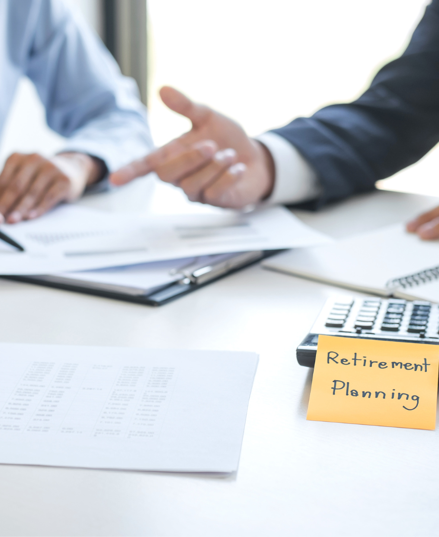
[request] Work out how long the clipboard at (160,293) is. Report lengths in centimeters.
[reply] 29 cm
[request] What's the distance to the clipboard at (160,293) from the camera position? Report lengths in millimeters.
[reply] 842 mm
